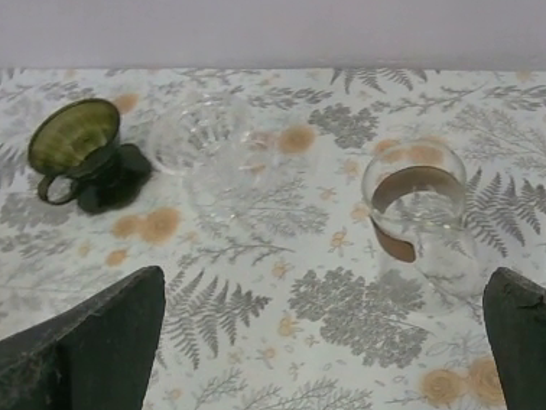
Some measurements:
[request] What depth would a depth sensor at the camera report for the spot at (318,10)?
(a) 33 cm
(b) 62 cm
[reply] b
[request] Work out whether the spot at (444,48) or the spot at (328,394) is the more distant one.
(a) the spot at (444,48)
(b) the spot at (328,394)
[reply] a
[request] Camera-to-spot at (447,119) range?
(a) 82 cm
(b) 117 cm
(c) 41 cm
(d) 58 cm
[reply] d
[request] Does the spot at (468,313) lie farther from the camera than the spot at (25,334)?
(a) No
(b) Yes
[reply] b
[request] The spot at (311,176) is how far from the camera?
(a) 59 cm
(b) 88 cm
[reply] a
